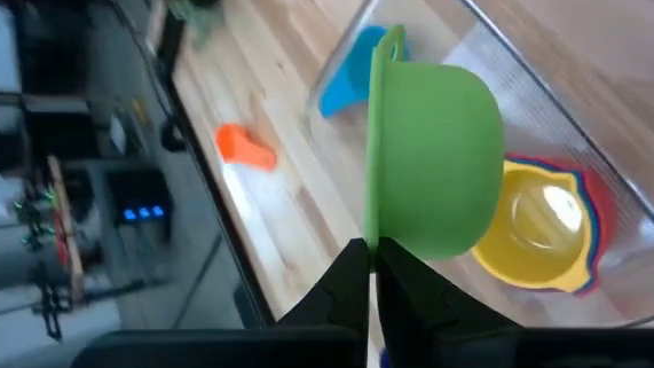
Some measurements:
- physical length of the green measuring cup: 6.0cm
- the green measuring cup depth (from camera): 10.3cm
